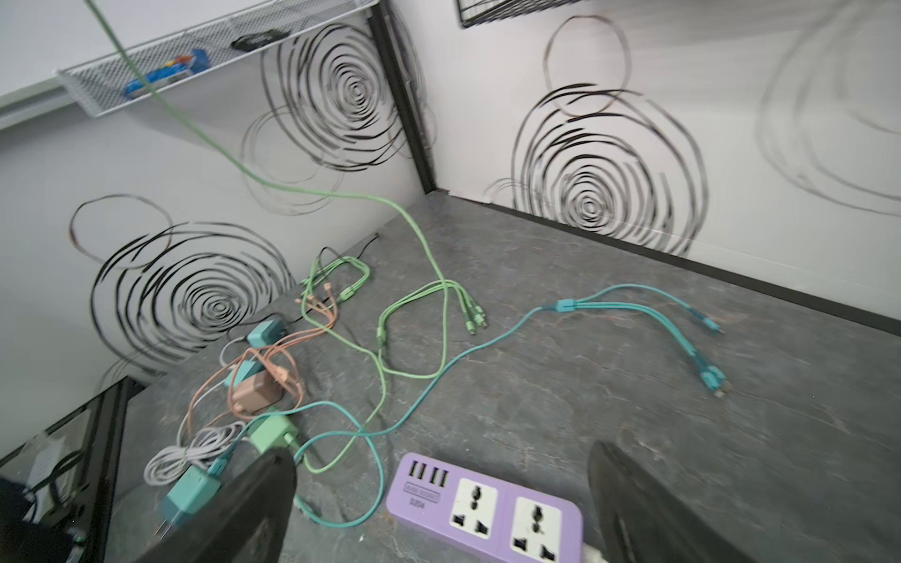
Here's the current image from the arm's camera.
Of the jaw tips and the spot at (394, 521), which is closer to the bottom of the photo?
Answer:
The spot at (394, 521)
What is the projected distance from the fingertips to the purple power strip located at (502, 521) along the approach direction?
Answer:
Roughly 7.9cm
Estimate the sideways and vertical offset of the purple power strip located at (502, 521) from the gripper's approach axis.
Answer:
5.1cm right / 18.4cm down
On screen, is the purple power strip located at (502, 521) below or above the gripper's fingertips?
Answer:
Below
